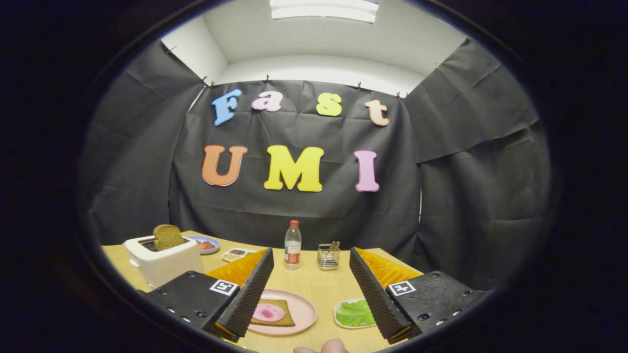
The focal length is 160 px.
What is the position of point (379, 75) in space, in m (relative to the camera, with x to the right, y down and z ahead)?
(0.648, -1.271, 1.225)

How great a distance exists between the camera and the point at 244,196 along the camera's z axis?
2.888 ft

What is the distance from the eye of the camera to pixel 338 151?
3.371 feet

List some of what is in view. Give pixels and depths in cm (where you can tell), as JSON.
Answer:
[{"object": "small white tray", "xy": [337, 322]}, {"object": "table", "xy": [314, 284], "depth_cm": 39.5}, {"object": "white toaster", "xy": [162, 263]}]

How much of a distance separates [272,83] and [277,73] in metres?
0.200

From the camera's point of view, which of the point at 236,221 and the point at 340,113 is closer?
the point at 236,221

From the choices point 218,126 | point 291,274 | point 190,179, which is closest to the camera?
point 291,274

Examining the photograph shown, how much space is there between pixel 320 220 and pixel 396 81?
1739 millimetres

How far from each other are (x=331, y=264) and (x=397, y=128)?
1142 millimetres

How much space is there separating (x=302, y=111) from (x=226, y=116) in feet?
1.904

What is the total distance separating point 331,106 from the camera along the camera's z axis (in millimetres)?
1078

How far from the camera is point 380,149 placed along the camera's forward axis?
102.6 cm

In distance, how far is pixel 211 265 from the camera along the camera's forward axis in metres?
0.391

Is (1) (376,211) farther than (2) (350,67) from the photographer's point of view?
No

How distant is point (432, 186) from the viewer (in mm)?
849

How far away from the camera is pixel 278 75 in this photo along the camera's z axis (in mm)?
1098

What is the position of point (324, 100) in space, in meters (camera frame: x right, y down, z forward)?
(0.045, -0.693, 1.078)

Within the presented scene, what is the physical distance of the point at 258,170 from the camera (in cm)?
93.1
